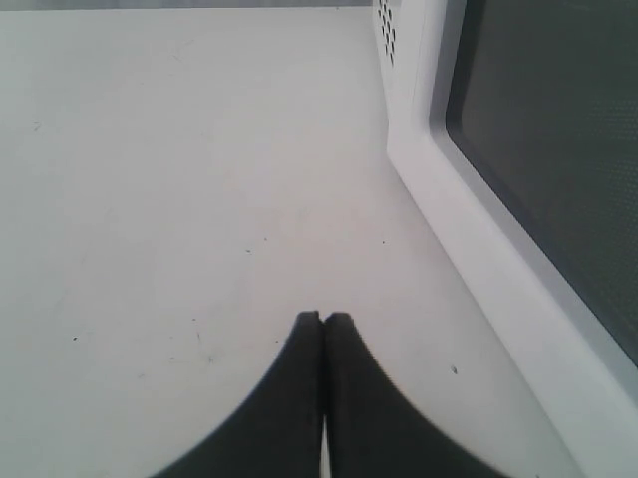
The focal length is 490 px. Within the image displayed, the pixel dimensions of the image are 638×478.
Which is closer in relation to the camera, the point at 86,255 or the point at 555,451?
the point at 555,451

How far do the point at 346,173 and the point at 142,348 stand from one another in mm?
201

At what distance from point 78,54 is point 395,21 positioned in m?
0.373

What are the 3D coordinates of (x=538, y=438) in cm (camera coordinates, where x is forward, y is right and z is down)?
(23.4, 10.5, 10.5)

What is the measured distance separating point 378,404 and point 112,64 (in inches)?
21.73

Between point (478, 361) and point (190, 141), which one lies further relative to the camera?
point (190, 141)

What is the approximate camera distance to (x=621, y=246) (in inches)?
7.23

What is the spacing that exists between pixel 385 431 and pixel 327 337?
33mm

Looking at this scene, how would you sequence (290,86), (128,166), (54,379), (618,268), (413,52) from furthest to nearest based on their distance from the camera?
1. (290,86)
2. (128,166)
3. (413,52)
4. (54,379)
5. (618,268)

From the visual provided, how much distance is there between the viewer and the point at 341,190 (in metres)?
0.377

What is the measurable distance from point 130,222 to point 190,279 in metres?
0.076

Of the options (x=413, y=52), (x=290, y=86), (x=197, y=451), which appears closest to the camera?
(x=197, y=451)

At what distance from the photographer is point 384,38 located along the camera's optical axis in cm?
46.7

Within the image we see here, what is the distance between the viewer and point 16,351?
0.273 m

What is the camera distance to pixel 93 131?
1.444 feet

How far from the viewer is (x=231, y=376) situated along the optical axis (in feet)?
0.853

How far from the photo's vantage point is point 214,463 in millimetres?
61

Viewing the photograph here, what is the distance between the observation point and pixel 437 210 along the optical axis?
0.316 metres

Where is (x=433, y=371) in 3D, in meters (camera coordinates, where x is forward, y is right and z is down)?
(0.262, 0.061, 0.082)

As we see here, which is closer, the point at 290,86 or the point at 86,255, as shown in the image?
the point at 86,255

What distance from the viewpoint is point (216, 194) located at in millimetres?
374

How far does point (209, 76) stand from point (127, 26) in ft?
0.591

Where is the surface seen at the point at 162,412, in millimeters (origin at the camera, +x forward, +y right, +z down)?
(246, -77, 97)
